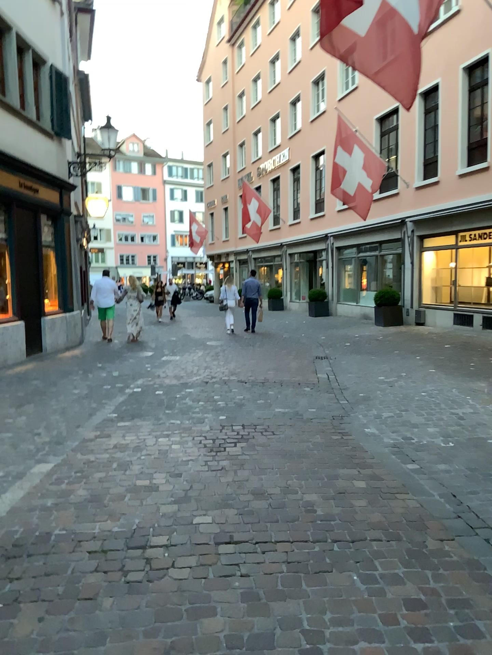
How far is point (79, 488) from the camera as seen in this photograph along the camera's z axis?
3.65m

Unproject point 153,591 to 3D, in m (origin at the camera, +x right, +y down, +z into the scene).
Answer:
(-0.40, 1.19, 2.40)

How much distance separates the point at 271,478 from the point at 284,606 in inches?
59.8

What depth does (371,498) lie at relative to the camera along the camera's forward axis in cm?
341

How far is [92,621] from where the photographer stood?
221 cm

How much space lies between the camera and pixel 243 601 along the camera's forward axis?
230cm

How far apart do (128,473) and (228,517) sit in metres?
1.05

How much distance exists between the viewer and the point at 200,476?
3842mm

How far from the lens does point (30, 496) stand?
357cm

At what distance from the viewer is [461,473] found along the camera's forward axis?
3848 mm

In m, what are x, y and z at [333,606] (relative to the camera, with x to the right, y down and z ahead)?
(0.36, 1.19, 2.26)

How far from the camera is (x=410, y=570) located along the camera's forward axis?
2551mm

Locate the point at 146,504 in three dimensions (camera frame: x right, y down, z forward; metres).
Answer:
(-0.61, 1.13, 3.38)

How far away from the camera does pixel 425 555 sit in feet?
8.85
